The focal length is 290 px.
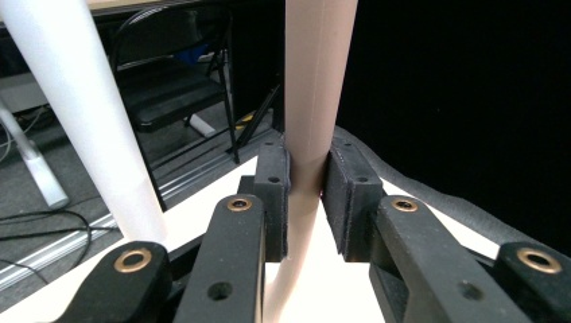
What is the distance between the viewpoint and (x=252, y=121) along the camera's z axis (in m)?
1.535

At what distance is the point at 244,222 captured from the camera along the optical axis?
0.069 metres

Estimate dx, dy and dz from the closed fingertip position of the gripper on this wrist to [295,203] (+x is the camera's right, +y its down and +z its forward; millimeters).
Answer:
(-6, 14, 3)

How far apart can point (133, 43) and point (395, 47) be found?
982 millimetres

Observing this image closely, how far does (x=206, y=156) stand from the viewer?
60.36 inches

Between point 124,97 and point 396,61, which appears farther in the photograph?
point 396,61

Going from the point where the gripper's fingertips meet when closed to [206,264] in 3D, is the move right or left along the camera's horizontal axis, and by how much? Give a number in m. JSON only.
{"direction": "left", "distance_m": 0.025}

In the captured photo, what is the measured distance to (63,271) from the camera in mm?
1035

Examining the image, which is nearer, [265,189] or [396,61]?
[265,189]

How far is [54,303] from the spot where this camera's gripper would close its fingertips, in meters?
0.414

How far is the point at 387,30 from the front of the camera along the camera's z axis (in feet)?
3.928

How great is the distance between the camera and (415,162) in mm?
1407

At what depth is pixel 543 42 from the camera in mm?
860

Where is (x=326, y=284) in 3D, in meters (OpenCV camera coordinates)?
(0.057, 0.169, 0.401)

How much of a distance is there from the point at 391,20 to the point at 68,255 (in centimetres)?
153.7

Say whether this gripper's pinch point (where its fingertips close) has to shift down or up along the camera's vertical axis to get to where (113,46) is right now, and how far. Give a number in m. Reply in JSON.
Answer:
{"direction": "up", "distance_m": 0.329}

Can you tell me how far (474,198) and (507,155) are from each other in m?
0.264

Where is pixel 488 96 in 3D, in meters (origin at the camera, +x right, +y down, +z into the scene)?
(0.729, -0.236, 1.041)

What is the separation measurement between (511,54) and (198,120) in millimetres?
1464

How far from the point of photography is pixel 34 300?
1.158 feet

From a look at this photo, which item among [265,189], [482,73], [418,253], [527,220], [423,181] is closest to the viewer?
[418,253]

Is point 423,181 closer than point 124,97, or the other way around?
point 124,97

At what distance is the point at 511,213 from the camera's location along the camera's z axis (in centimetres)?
120.2

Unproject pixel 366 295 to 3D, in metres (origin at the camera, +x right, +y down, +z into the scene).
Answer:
(0.111, 0.181, 0.394)

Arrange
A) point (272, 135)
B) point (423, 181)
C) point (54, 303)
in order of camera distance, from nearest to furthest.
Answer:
point (54, 303) → point (423, 181) → point (272, 135)

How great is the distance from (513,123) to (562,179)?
25.7cm

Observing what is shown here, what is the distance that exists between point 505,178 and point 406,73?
57.5 cm
